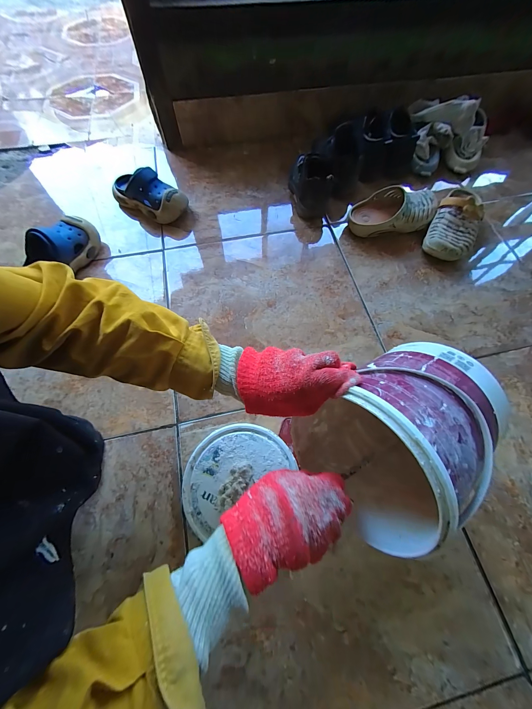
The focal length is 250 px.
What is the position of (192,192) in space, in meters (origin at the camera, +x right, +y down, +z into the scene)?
(-0.194, -0.426, 0.663)

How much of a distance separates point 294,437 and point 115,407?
1.048 feet

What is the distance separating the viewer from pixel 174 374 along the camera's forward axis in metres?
0.282

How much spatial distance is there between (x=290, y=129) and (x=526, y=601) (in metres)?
1.089

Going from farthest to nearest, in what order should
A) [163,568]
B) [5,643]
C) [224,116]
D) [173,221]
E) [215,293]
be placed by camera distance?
[224,116] > [173,221] > [215,293] > [163,568] > [5,643]

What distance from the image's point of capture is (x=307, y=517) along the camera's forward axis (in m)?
0.222

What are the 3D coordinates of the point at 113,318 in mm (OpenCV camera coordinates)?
(-157, -37, 259)

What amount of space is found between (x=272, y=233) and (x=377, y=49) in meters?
0.536

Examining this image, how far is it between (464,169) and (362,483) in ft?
2.845

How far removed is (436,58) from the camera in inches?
25.81

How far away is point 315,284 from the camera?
0.551 metres

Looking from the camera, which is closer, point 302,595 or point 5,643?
point 5,643

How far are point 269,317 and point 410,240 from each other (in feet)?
1.303

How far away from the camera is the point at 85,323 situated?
25.2cm

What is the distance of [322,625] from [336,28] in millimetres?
1160

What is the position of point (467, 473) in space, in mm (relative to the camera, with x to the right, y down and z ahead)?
(179, 105, 223)

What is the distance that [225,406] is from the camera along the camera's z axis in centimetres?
44.3

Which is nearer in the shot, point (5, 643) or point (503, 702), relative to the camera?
point (5, 643)

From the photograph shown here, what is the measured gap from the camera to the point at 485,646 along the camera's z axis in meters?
0.326

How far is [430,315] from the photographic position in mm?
525

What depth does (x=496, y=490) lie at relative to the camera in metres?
0.398

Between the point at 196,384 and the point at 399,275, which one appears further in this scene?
the point at 399,275

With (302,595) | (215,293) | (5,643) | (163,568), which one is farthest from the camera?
(215,293)
